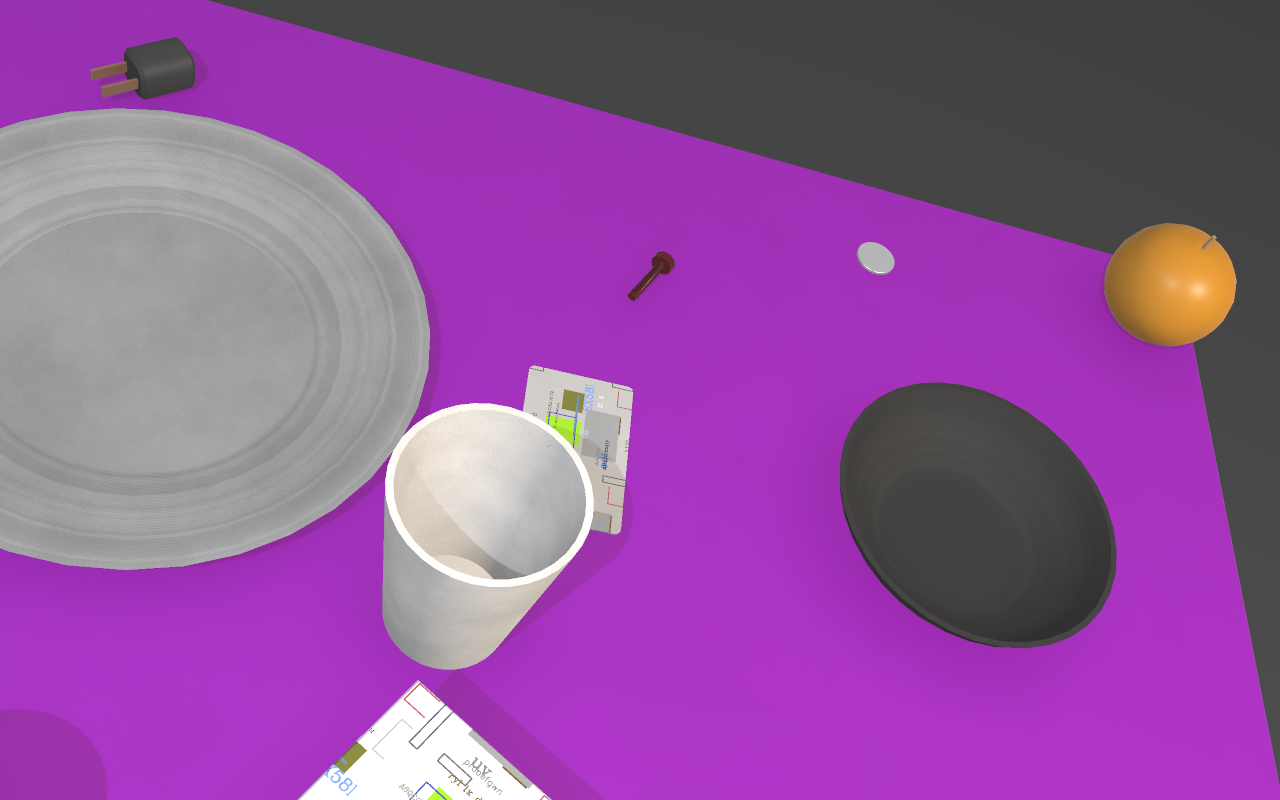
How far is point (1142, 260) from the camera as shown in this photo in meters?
0.772

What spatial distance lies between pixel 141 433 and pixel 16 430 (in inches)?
1.97

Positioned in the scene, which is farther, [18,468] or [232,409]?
[232,409]

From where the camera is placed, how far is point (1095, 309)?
81.6 centimetres

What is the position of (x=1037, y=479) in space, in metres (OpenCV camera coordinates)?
(0.207, 0.041, 0.704)

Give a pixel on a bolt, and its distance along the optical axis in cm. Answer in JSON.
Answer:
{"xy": [659, 266], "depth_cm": 72.5}

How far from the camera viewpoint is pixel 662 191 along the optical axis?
0.769 meters

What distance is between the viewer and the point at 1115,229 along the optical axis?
6.541 feet

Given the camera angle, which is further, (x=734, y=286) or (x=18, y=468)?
(x=734, y=286)

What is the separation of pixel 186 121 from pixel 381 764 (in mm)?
357

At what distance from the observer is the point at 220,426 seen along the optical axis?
0.603 metres

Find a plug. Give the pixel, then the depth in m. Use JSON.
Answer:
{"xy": [151, 70], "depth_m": 0.685}

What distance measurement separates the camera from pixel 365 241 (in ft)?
2.192

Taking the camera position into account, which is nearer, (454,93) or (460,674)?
(460,674)

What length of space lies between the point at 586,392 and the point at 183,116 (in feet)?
0.802

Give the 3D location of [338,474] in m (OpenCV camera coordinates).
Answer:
(-0.132, 0.033, 0.591)

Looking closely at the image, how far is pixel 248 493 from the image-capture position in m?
0.580

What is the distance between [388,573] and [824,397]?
28.0 centimetres

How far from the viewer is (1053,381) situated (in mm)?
771
